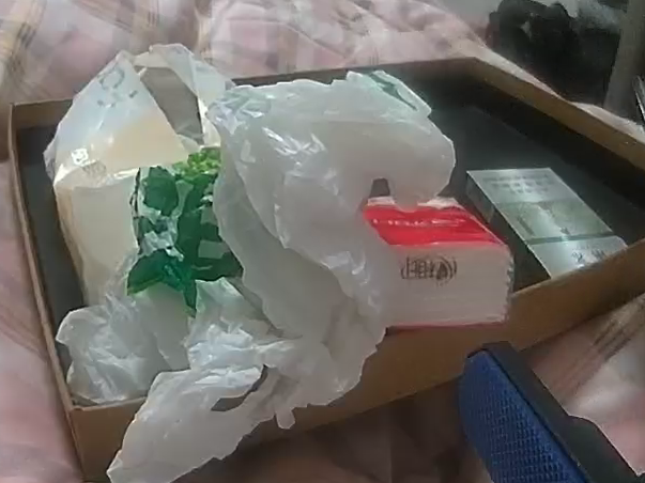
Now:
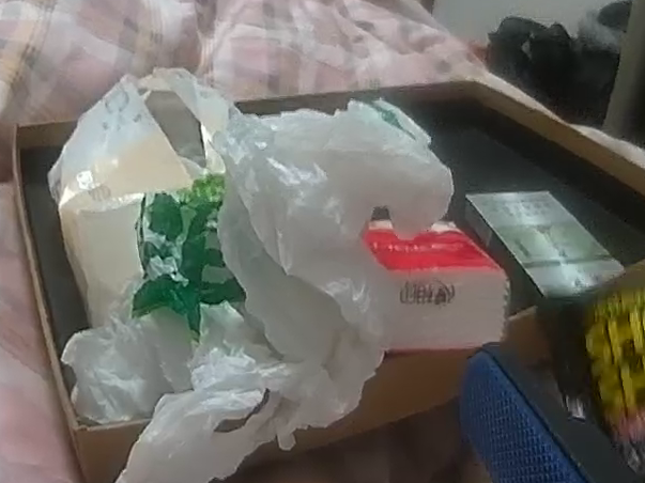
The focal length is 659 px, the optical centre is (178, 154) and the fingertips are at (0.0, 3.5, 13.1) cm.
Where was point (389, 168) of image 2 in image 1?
[389, 137]
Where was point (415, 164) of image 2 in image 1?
[415, 133]
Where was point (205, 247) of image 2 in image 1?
[201, 222]
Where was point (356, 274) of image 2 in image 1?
[356, 247]
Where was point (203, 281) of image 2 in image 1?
[200, 257]
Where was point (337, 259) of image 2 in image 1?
[336, 232]
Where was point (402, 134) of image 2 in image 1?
[401, 103]
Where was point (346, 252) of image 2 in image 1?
[344, 225]
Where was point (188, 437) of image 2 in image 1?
[185, 416]
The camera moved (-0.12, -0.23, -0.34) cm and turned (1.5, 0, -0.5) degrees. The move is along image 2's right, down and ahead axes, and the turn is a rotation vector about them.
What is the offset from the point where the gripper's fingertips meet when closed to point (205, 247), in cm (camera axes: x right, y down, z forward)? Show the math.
Match in image 1: (201, 222)
Lens distortion: small
Without the rotation = (201, 222) rotated by (-1.5, 0, 0.5) degrees = (200, 240)
Parallax in y = 240 − 247 = -7 px, too small to triangulate
Depth ≈ 17.2 cm
Right of the camera = (x − centre x) × depth / focal length = (205 − 178) × 17.2 / 659 = 0.7 cm
Down from the camera = (y − centre y) × depth / focal length = (247 − 154) × 17.2 / 659 = 2.4 cm
Offset = (right, down, depth) − fingertips = (0.7, 2.4, 17.2) − (0.0, 3.5, 13.1) = (0.7, -1.1, 4.1) cm
Between the fingers? no
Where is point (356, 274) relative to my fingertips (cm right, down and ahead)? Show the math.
Match in image 1: (356, 247)
Lens distortion: small
Without the rotation = (356, 247) rotated by (-1.5, 0, 0.5) degrees = (356, 266)
Parallax in y = 266 − 274 = -8 px, too small to triangulate
Depth ≈ 14.4 cm
Right of the camera = (x − centre x) × depth / focal length = (356 − 178) × 14.4 / 659 = 3.9 cm
Down from the camera = (y − centre y) × depth / focal length = (274 − 154) × 14.4 / 659 = 2.6 cm
Offset = (right, down, depth) − fingertips = (3.9, 2.6, 14.4) − (0.0, 3.5, 13.1) = (3.9, -0.9, 1.3) cm
Between the fingers? maybe
